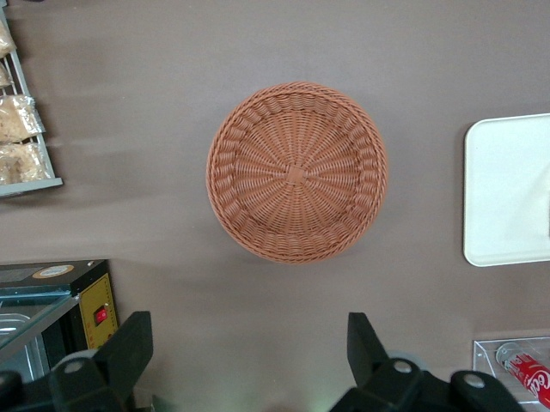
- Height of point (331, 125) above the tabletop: 1.6 cm
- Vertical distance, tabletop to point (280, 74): 0.0 cm
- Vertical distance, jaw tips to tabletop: 44.6 cm
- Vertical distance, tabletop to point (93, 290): 7.1 cm
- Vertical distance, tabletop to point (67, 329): 13.4 cm
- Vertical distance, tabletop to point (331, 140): 1.5 cm
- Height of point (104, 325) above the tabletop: 6.0 cm
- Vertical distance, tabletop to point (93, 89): 0.0 cm
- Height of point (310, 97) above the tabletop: 4.7 cm
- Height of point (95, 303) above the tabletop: 7.0 cm
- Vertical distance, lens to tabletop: 59.6 cm
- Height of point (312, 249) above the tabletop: 4.0 cm
